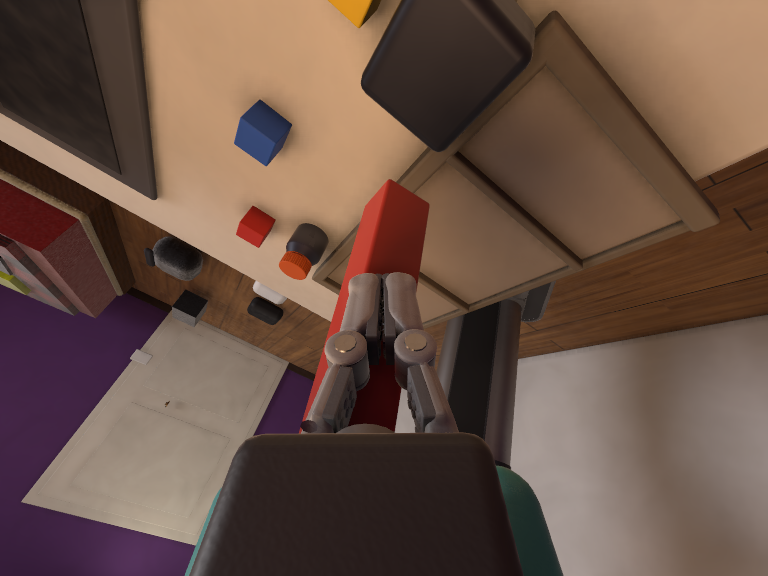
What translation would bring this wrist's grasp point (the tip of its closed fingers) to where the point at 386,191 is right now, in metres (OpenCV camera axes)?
(0.002, -0.059, 0.048)

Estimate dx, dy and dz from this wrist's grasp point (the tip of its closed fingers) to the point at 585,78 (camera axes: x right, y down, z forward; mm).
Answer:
(177, -190, 153)

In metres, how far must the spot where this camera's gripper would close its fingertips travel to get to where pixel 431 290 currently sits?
0.495

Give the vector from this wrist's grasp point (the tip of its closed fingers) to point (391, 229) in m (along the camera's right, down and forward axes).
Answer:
(0.004, -0.037, 0.040)

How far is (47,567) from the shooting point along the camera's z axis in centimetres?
275.4

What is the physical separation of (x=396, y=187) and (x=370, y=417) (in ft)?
0.389

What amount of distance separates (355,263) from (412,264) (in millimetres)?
29

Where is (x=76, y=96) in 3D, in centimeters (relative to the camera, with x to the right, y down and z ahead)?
(-48.1, -29.9, 48.7)

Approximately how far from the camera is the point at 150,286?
3.514 meters

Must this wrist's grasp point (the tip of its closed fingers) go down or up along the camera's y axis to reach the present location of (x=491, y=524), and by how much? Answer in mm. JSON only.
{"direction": "down", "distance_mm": 17}

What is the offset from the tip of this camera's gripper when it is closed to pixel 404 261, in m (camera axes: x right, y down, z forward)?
(0.011, -0.020, 0.037)

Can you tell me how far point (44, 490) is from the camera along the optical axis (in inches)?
112.50

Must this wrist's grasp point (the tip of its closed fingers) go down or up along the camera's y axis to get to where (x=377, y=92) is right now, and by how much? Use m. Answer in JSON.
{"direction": "up", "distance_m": 0.193}

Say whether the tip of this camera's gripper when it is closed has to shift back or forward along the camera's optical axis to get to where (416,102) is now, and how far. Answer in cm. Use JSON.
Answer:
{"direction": "forward", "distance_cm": 17.3}

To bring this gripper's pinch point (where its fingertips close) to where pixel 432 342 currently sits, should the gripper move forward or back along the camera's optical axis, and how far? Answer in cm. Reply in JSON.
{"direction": "back", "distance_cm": 2.7}

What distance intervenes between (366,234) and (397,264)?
26 mm

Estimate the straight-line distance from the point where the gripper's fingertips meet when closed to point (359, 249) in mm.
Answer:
54

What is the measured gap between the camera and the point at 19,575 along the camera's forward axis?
266.5 centimetres

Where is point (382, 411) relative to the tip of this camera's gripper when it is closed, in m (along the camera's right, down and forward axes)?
(0.000, 0.042, 0.004)

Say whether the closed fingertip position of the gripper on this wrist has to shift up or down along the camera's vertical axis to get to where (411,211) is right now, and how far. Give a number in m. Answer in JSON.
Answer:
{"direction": "up", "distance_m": 0.049}
